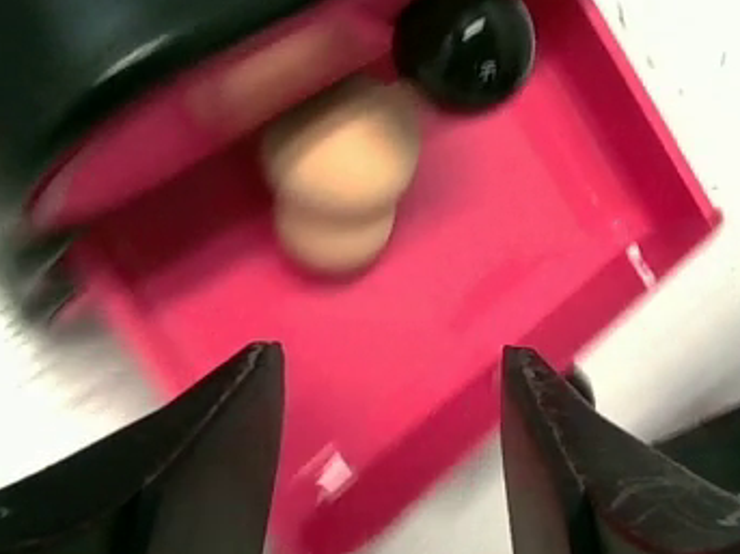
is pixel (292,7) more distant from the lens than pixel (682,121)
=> No
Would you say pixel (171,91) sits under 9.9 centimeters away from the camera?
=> No
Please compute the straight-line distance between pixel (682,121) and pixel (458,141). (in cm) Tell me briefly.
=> Close to 17.1 centimeters.
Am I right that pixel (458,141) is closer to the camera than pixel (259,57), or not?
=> No
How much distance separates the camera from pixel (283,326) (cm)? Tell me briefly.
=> Around 23.7 centimeters.
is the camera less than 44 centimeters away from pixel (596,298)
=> Yes
